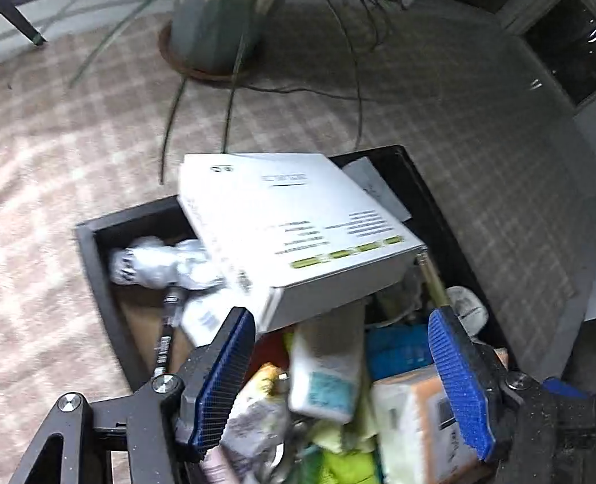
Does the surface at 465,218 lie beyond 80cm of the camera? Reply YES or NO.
NO
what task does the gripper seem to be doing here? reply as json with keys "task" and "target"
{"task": "reaching into a cluttered container, maybe to pick something up", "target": "unclear"}
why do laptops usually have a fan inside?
it blows hot air out so the chips don't overheat.
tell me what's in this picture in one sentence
a gripper with two blue-padded fingers is held over a black bin full of assorted household stuff, with a plaid surface around it and a plant pot behind.
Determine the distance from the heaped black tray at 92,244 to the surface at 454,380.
Around 22.8cm
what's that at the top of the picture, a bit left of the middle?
a plant pot
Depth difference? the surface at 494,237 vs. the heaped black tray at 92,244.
Around 23.6cm
